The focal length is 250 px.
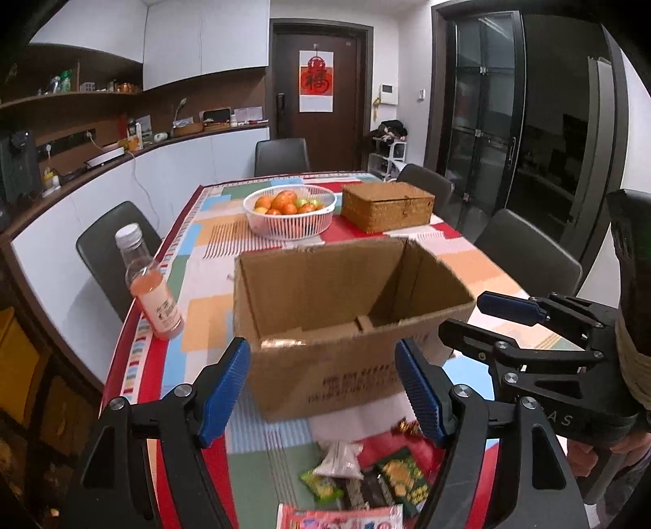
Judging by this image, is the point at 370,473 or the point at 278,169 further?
the point at 278,169

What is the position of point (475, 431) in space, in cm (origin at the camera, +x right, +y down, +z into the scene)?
(4.5, 4.6, 5.3)

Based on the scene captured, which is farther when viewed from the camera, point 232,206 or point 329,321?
point 232,206

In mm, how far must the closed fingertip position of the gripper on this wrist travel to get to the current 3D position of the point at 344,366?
95

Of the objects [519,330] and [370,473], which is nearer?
[370,473]

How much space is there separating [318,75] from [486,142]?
5.367ft

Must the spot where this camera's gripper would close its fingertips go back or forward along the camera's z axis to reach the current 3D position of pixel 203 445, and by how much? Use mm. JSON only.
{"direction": "back", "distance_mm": 71}

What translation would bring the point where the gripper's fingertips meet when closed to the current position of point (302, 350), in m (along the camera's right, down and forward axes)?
(-0.015, 0.022, 0.055)

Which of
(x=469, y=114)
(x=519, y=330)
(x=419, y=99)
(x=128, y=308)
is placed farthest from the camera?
(x=419, y=99)

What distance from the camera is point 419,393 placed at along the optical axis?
0.272 ft

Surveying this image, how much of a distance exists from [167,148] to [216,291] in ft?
5.889

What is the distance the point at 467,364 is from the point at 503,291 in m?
0.255

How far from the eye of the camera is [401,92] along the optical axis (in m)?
1.847

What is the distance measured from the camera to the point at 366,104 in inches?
76.95

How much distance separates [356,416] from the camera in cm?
27.5

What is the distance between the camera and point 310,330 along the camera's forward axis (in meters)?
0.381

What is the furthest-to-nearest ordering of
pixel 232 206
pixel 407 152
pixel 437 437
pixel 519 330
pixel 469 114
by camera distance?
pixel 407 152
pixel 469 114
pixel 232 206
pixel 519 330
pixel 437 437

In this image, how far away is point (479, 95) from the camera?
3.710ft

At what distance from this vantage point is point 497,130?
1.109 metres

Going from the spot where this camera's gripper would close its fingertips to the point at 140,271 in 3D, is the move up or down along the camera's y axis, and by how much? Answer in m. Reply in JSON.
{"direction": "up", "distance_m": 0.043}

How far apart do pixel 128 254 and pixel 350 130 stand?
253.1 centimetres

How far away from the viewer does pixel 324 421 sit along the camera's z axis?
0.270 meters

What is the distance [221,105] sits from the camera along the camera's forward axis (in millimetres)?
1645

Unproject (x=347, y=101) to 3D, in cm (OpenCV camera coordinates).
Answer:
(24.4, -175.6, 204.8)

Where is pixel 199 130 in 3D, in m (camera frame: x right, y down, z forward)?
(-1.002, -1.187, 1.596)

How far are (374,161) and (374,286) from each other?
2267 mm

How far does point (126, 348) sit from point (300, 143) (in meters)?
1.701
